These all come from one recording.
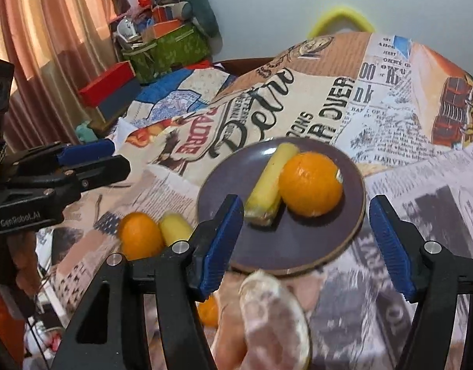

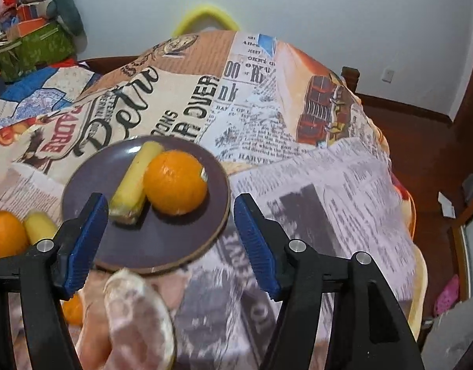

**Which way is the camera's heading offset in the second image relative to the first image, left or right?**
right

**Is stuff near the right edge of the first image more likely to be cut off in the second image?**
no

